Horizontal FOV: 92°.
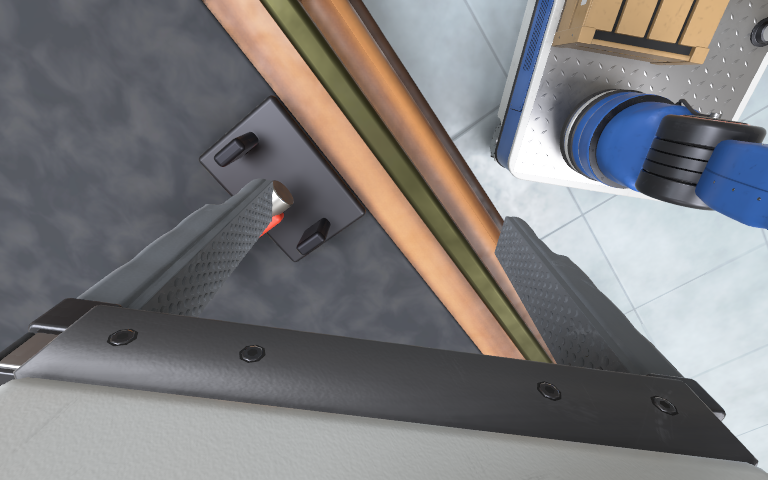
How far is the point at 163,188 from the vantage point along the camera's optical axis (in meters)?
0.452

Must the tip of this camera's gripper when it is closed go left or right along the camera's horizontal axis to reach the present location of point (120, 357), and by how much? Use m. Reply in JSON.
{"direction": "left", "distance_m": 0.048}

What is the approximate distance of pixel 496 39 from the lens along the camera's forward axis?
1092 mm

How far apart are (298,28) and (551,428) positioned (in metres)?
0.392

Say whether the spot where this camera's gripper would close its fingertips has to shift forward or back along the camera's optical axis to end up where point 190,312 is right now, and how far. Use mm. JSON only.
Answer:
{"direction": "back", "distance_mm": 88}

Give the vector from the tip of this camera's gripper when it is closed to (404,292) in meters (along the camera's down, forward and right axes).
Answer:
(0.085, 0.303, 0.026)

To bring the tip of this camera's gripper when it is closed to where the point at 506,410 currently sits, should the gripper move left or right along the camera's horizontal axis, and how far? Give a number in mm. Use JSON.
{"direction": "right", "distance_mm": 20}

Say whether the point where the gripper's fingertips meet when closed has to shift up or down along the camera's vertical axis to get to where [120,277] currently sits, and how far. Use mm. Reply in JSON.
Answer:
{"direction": "down", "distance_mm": 23}

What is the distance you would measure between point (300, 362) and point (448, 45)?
1.211m

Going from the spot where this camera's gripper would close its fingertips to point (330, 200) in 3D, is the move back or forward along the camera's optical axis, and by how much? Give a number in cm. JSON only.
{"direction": "forward", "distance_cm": 23.3}

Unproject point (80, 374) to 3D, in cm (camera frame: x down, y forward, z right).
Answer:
(2.2, 6.0, -5.0)

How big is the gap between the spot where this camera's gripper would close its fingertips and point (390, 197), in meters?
0.258

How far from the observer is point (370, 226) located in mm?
470

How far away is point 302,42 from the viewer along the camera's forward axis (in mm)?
361

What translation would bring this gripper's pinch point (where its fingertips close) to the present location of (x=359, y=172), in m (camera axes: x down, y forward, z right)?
(-0.070, 0.241, -0.032)

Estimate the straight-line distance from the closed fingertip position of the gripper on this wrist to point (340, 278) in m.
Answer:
0.307

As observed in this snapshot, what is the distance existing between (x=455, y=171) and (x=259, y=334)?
1.365 feet

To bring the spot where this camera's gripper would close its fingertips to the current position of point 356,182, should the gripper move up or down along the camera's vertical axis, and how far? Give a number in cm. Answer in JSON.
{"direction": "up", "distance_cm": 5.9}

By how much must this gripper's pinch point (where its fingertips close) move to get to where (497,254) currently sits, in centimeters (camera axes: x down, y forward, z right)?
(2.0, 0.0, 6.2)

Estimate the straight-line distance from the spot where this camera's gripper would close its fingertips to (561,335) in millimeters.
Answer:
107
